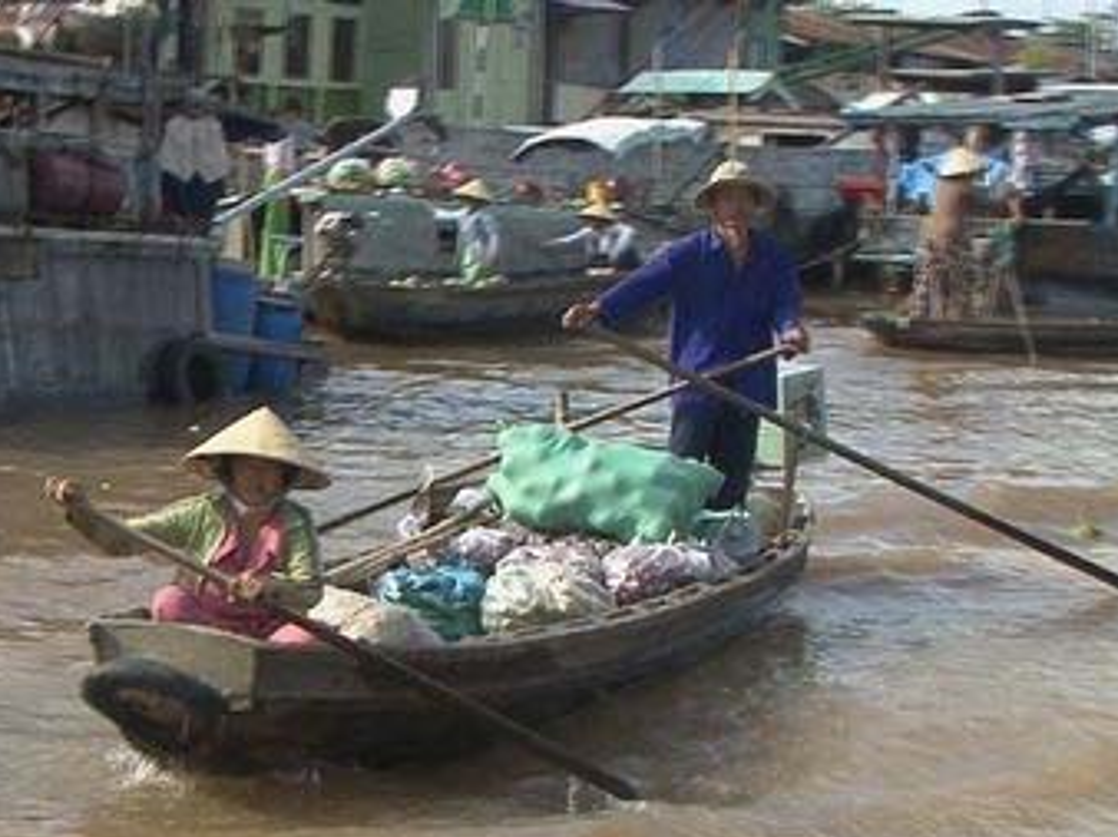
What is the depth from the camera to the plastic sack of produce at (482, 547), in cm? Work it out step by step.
Edge pixels: (445, 545), (519, 545)
True size parallel to the image plane ~ 25.8 cm
Size in pixels = 519 - 445 = 74 px
Focal length ~ 2240 px
Depth = focal length * true size / size in pixels = 2240 * 25.8 / 74 = 781.0 cm
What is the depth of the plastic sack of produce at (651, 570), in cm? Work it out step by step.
Edge pixels: (604, 583), (709, 553)
True size parallel to the image plane ~ 37.2 cm
Size in pixels = sqrt((709 - 604)**2 + (583 - 553)**2) = 109 px
Depth = focal length * true size / size in pixels = 2240 * 37.2 / 109 = 764.5 cm
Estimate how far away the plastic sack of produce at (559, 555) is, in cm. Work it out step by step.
Edge pixels: (496, 564), (603, 572)
True size parallel to the image plane ~ 36.7 cm
Size in pixels = sqrt((603 - 496)**2 + (572 - 564)**2) = 107 px
Depth = focal length * true size / size in pixels = 2240 * 36.7 / 107 = 768.3 cm
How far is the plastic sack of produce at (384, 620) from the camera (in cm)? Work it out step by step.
Edge pixels: (315, 604), (442, 641)
True size parallel to the image plane ~ 37.3 cm
Size in pixels = sqrt((442 - 315)**2 + (641 - 604)**2) = 132 px
Depth = focal length * true size / size in pixels = 2240 * 37.3 / 132 = 633.0 cm
